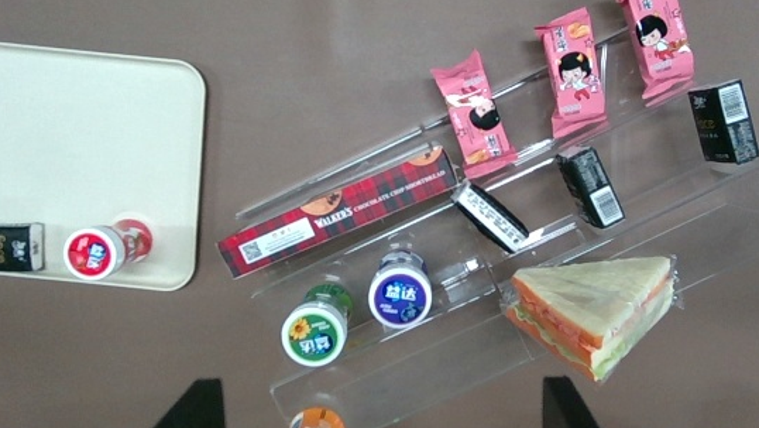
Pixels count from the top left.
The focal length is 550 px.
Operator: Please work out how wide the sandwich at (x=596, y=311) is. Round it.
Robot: Side to side, the width of the sandwich at (x=596, y=311) is about 13 cm.
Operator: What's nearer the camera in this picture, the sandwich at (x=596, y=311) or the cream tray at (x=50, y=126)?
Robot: For the sandwich at (x=596, y=311) versus the cream tray at (x=50, y=126), closer to the camera is the sandwich.
